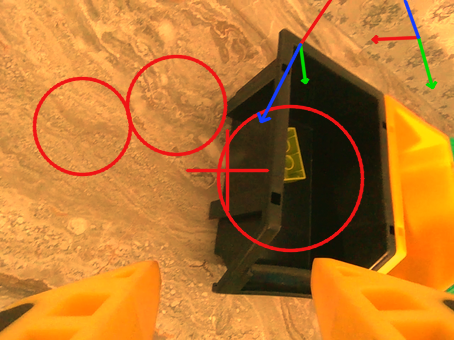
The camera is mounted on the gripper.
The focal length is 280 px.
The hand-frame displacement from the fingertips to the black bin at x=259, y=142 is 2 cm to the right, 1 cm up and 12 cm forward.
